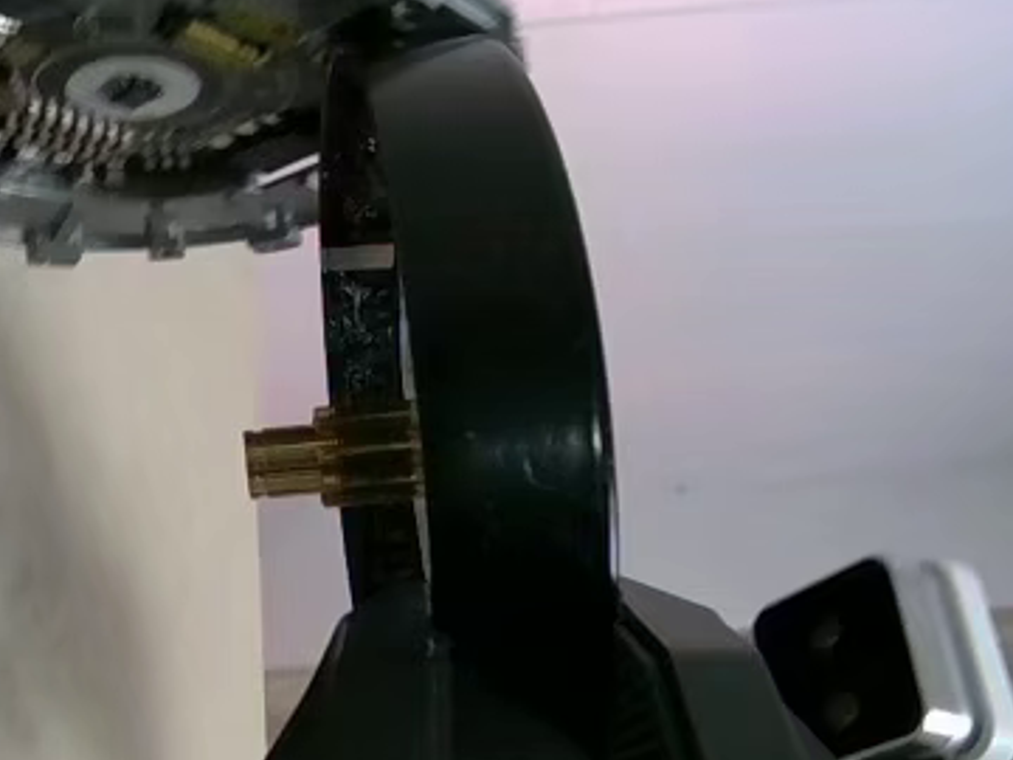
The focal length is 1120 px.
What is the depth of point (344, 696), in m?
0.075
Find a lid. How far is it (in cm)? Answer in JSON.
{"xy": [60, 60], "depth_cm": 10.7}
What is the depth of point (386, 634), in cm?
8.3
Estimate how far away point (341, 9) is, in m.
0.107
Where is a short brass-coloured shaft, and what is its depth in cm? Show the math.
Location: (347, 457)
Edges: (331, 409), (334, 504)
Apparent span = √((334 − 331)² + (504 − 409)²) = 95 px
Physical span ≈ 1.0 cm
Distance from the camera = focal length × physical span ÷ apparent span = 1120 × 1.0 ÷ 95 = 11.8 cm
